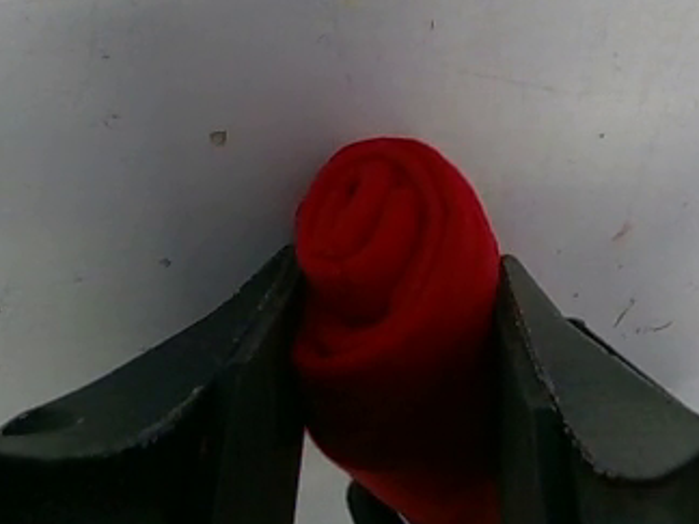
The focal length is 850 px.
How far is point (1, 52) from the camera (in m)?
0.110
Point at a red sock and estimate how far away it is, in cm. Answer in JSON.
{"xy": [393, 363], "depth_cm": 12.0}
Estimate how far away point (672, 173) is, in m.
0.199
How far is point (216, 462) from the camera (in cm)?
7.9
